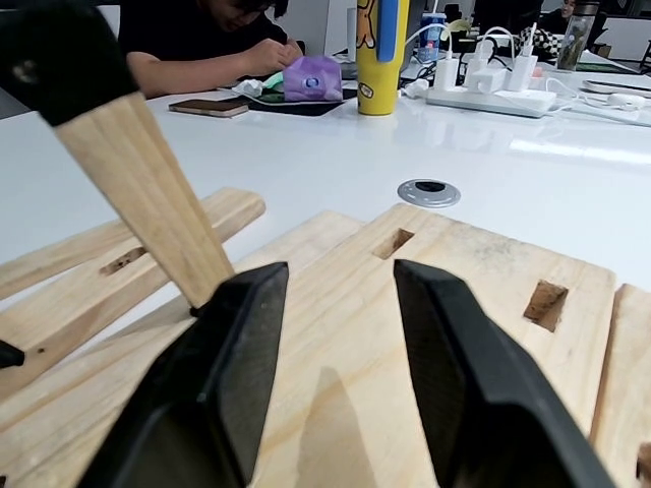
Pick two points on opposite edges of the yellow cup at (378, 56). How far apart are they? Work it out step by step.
Actual span ≈ 7.8 cm
Edges: (356, 56), (403, 57)
Span in the image = sqrt((403 - 356)^2 + (57 - 56)^2) = 47 px
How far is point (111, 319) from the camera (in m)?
0.17
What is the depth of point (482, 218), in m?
0.26
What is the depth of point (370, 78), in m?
0.53
